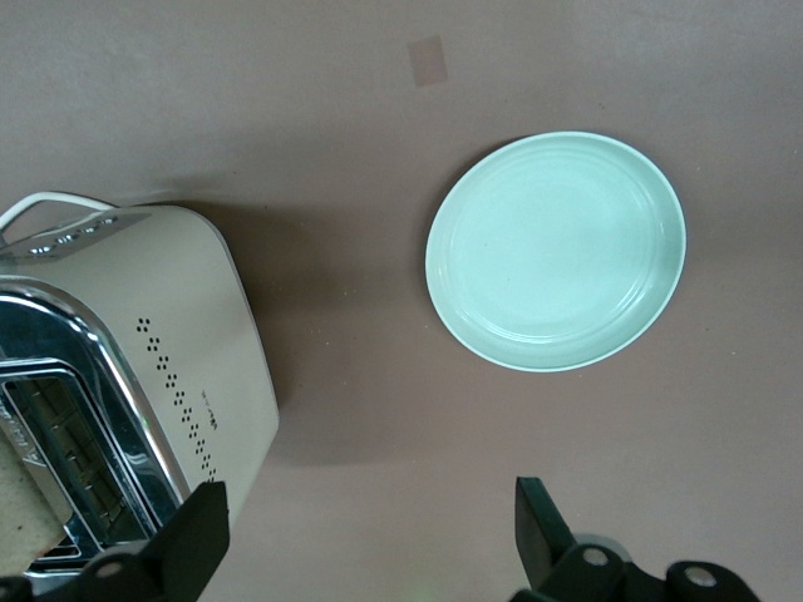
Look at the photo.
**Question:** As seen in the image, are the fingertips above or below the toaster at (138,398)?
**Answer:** below

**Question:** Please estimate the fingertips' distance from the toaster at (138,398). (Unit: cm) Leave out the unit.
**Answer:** 17.5

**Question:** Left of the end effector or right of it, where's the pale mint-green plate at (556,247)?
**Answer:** right

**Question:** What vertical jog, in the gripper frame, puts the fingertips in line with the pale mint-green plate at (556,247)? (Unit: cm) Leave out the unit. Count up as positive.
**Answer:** 8.9

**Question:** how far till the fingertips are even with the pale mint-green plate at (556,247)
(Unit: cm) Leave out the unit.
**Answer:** 23.7

